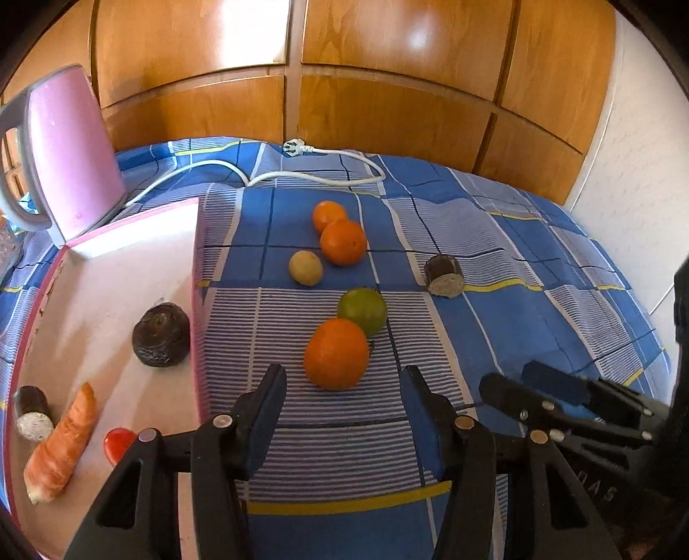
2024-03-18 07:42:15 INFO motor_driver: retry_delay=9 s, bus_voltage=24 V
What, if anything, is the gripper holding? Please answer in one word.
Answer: Nothing
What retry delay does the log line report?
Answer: 9 s
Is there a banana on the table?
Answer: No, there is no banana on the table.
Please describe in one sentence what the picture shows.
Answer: The picture shows a black robotic gripper above a table with a blue patterned cloth, on which there are several fruits, a tray holding assorted food-like items, a pink kettle and a white power cable.
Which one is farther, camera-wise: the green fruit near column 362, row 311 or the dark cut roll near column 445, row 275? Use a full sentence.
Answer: Between the green fruit near column 362, row 311 and the dark cut roll near column 445, row 275, the greater distance from the camera belongs to the dark cut roll.
